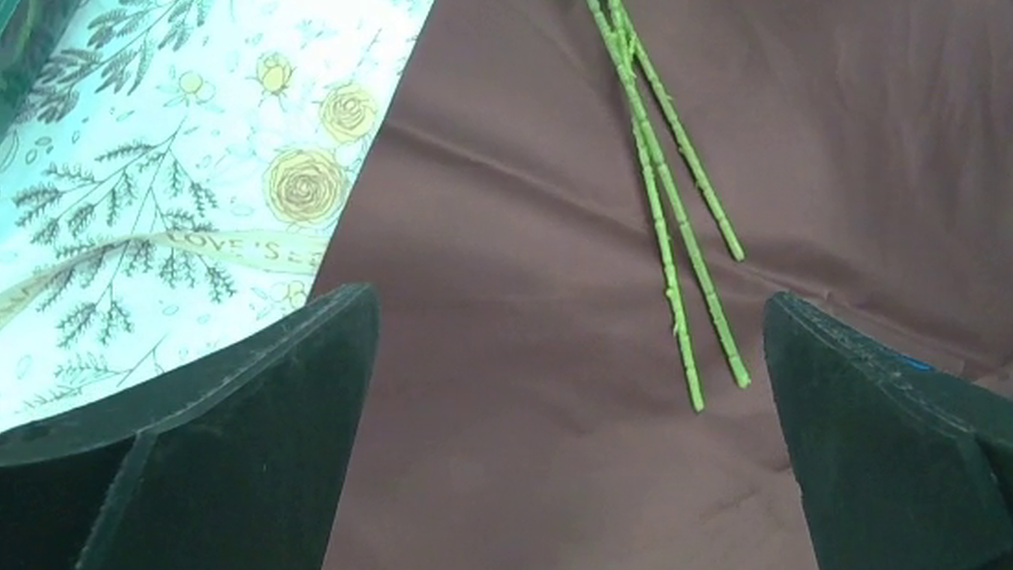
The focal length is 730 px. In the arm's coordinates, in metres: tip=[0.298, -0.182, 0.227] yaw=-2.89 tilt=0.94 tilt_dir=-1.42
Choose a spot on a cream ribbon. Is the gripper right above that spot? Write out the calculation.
Cream ribbon: at (266, 251)
Where the gripper would land: (517, 278)
Offset right in the picture: about -0.119 m
Offset up in the picture: about 0.013 m
Picture right, in the arm's axes = (cos(yaw), sin(yaw)) = (cos(-2.89), sin(-2.89)) = (-0.969, -0.249)
Picture up, in the arm's axes = (-sin(yaw), cos(yaw)) = (0.249, -0.969)
Move = offset right * picture right + offset up * picture up = -0.119 * (-0.969, -0.249) + 0.013 * (0.249, -0.969) = (0.119, 0.017) m
Goal = tip + move = (0.298, -0.182) + (0.119, 0.017) = (0.417, -0.165) m
Length of the move = sqrt(0.119^2 + 0.017^2) = 0.120 m
Lined up (within 0.02 m)? 0.120 >= 0.02, so no
